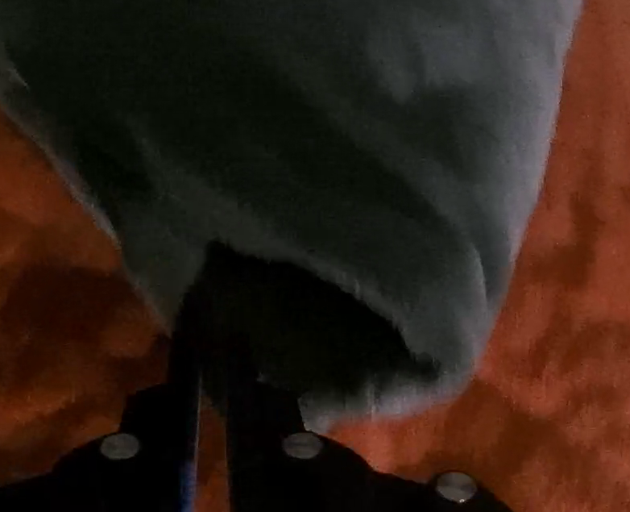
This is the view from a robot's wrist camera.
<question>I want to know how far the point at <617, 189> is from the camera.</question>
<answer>Along the camera's viewing axis, the point at <617, 189> is 0.22m out.</answer>
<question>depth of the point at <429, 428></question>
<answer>The point at <429, 428> is at a depth of 0.19m.</answer>
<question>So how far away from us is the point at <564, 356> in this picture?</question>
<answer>In this image, the depth of the point at <564, 356> is roughly 0.20m.</answer>
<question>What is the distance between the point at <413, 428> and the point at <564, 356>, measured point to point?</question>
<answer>A string stretched from the point at <413, 428> to the point at <564, 356> would measure 0.07m.</answer>
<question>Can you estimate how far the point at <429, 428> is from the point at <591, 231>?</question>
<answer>Straight-line distance, the point at <591, 231> to the point at <429, 428>: 0.12m.</answer>
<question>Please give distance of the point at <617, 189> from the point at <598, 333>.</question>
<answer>The point at <617, 189> and the point at <598, 333> are 0.08m apart.</answer>
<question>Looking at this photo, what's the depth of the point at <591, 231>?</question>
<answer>From where the picture was taken, the point at <591, 231> is about 0.22m away.</answer>
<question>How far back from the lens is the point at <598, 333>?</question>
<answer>In this image, the depth of the point at <598, 333> is roughly 0.20m.</answer>
